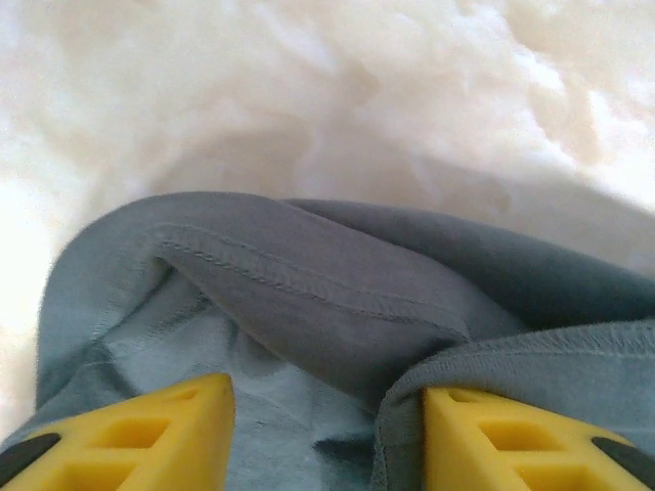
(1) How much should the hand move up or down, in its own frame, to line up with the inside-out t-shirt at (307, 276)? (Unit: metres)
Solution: Up 0.027 metres
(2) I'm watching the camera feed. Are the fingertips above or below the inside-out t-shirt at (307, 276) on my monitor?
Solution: Below
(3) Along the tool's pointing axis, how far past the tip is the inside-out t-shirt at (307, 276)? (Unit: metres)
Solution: 0.008 metres
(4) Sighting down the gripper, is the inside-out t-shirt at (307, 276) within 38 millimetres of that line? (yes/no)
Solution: Yes
